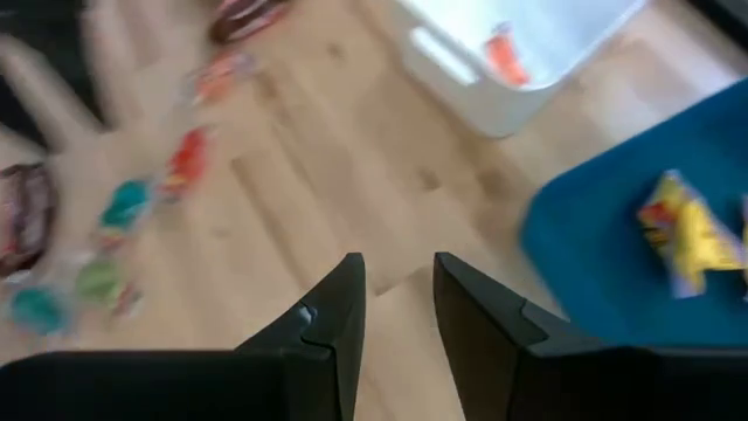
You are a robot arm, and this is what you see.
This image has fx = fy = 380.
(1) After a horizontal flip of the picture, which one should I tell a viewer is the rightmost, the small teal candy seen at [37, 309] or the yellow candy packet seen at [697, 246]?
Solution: The small teal candy.
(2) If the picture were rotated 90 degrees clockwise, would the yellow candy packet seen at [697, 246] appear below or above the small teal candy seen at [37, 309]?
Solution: Below.
